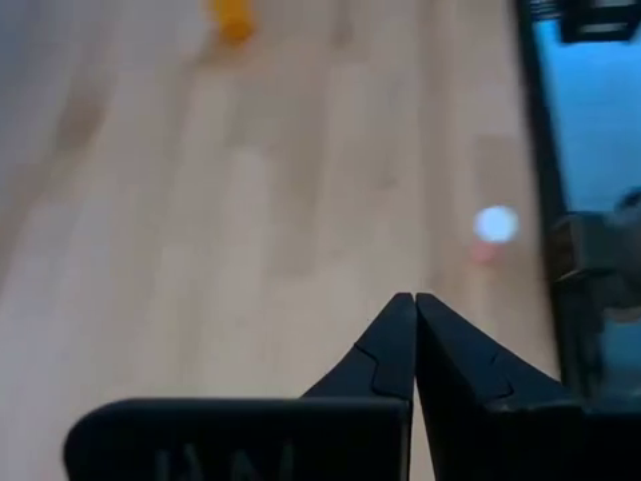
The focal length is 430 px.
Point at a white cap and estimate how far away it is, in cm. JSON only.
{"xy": [497, 222], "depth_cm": 30.9}
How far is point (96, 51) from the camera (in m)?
0.481
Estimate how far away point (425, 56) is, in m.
0.447
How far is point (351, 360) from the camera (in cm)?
7.1
